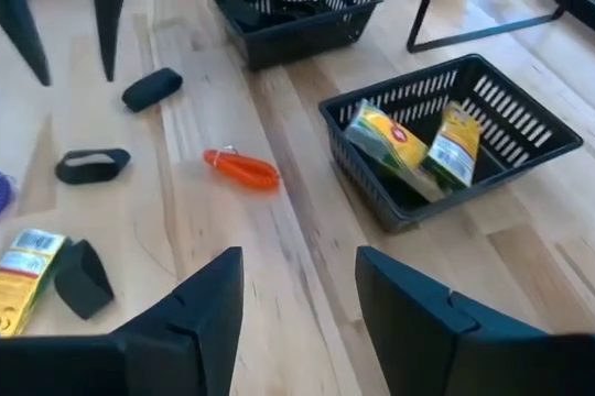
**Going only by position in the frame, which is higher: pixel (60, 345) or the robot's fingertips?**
the robot's fingertips

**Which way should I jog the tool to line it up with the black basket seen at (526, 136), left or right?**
right

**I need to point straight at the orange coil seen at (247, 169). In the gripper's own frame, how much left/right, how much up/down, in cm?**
left 3.2 centimetres, down 2.7 centimetres

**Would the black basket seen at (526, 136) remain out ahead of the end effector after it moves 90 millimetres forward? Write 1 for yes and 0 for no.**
1

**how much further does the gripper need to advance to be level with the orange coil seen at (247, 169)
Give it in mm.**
188 millimetres

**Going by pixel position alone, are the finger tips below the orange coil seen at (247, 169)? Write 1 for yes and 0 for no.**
1

